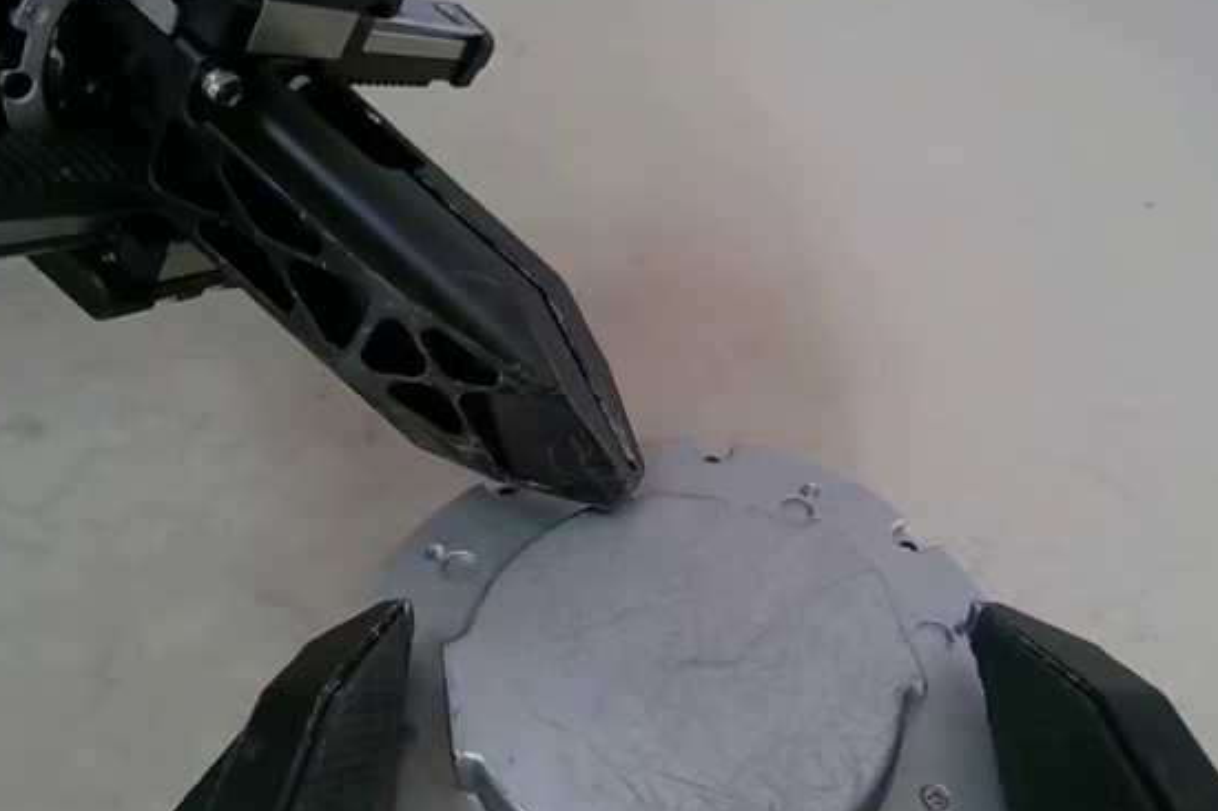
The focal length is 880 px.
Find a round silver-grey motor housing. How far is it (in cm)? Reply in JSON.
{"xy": [700, 801], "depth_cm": 8.9}
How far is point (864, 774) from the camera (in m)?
0.091
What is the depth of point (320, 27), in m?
0.111
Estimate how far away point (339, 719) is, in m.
0.077
